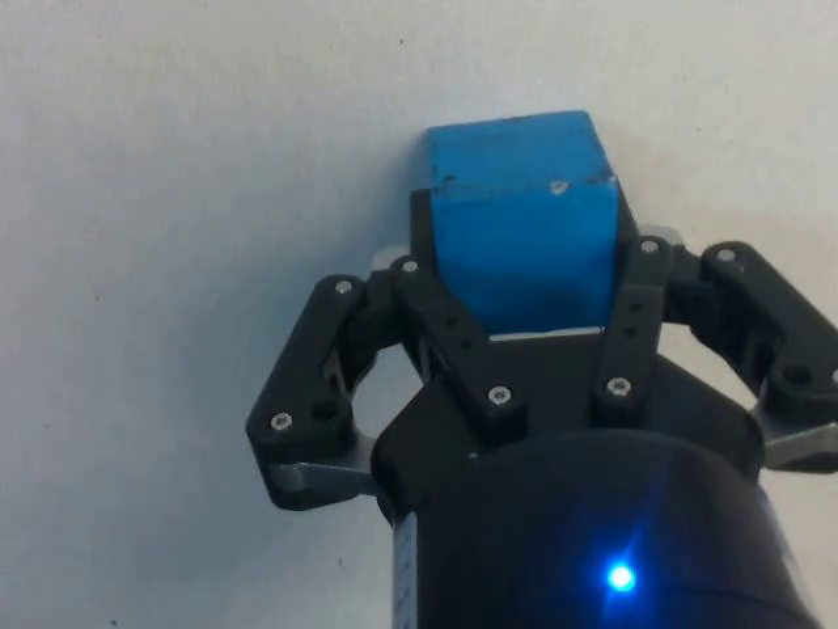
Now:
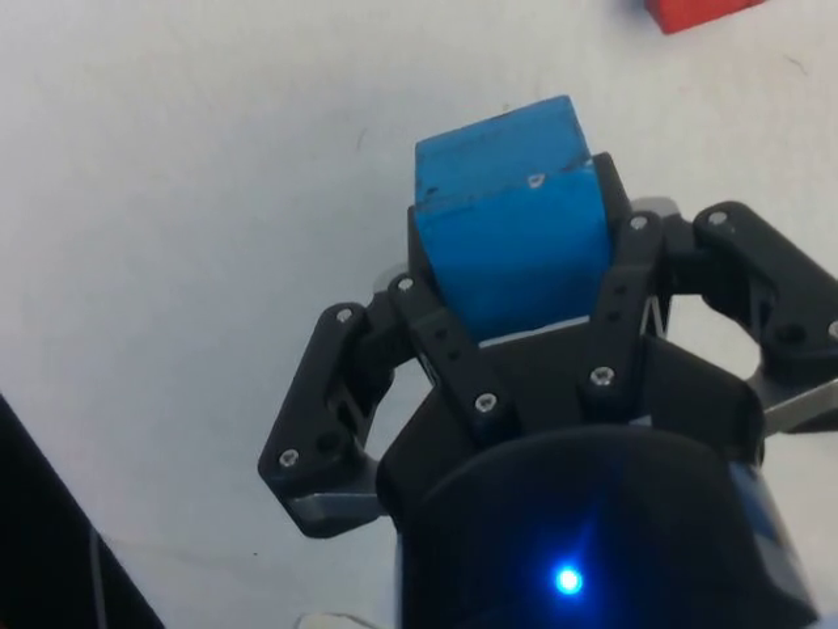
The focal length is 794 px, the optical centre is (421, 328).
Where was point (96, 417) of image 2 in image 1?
out of view
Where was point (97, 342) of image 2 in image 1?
out of view
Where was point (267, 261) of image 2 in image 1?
[307, 155]
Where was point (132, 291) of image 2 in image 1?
[13, 153]
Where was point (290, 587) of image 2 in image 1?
out of view
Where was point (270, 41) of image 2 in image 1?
out of view
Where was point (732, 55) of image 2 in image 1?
out of view
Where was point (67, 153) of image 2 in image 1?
out of view
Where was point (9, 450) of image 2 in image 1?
out of view
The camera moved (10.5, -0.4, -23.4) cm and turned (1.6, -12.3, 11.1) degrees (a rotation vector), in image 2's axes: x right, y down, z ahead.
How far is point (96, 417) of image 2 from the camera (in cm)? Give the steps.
Same point in image 1: out of view, so can't triangulate
Depth by eye ≈ 58.6 cm
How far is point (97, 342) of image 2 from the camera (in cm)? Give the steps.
Same point in image 1: out of view, so can't triangulate
Depth by eye ≈ 54.4 cm
